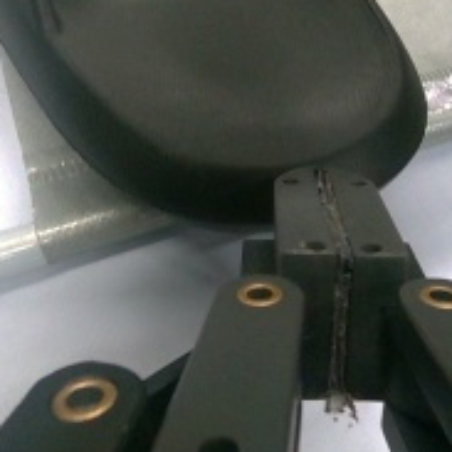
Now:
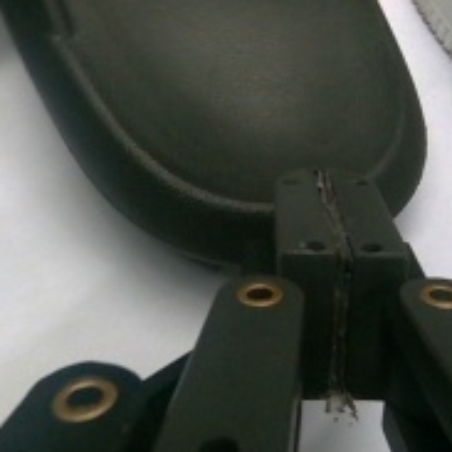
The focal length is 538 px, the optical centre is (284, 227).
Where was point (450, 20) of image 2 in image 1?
out of view
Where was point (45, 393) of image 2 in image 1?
on the gripper
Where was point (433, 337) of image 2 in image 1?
on the gripper
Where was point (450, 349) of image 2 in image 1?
on the gripper
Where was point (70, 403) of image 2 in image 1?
on the gripper
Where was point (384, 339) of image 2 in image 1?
on the gripper
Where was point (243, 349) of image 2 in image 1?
on the gripper
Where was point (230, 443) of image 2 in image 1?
on the gripper
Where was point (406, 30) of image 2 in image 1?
out of view
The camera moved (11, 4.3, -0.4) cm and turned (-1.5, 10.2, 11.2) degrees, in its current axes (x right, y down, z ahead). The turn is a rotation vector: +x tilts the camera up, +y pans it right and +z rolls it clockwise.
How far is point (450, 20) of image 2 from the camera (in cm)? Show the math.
Same point in image 1: out of view, so can't triangulate
Estimated depth ≈ 17.5 cm
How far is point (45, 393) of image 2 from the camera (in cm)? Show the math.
Same point in image 1: it moves with the camera, so can't triangulate
Estimated depth ≈ 6.1 cm
